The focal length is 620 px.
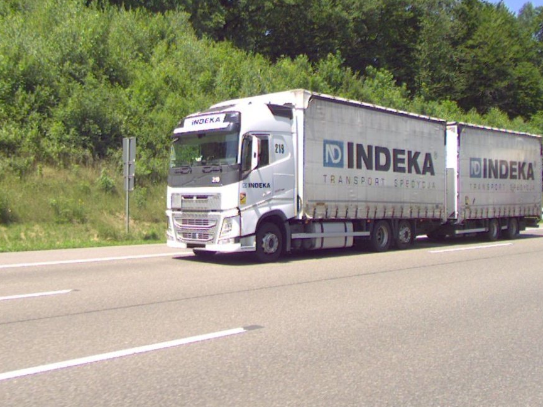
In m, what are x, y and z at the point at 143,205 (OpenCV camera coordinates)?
(-4.98, 0.07, 23.87)

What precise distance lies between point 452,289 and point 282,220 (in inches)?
218

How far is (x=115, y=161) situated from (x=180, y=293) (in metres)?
17.3

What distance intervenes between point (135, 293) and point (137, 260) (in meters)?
4.87

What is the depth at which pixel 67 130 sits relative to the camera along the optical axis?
24912 millimetres

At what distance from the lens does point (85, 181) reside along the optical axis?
23044mm

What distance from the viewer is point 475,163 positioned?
2288cm

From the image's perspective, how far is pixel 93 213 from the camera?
21.6 m

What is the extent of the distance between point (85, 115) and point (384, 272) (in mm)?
17321

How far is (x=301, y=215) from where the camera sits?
15.7 metres

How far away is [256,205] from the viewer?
14458 millimetres

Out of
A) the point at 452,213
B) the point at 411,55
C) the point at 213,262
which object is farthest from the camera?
the point at 411,55

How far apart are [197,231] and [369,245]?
229 inches

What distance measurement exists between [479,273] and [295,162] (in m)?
4.64

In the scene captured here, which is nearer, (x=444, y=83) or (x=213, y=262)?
(x=213, y=262)

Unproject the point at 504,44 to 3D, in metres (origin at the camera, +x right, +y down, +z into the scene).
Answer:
(28.56, -19.22, 84.52)

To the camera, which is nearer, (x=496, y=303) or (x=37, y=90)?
(x=496, y=303)

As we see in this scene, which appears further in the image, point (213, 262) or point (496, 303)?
point (213, 262)

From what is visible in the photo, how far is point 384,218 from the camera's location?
18.7 m

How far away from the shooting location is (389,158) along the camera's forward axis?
1859 centimetres

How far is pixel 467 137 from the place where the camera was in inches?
880

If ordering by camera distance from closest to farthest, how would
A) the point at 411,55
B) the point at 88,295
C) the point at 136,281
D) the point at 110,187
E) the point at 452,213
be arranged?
1. the point at 88,295
2. the point at 136,281
3. the point at 452,213
4. the point at 110,187
5. the point at 411,55

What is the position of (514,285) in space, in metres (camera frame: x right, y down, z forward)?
(4.09, 1.36, 11.70)
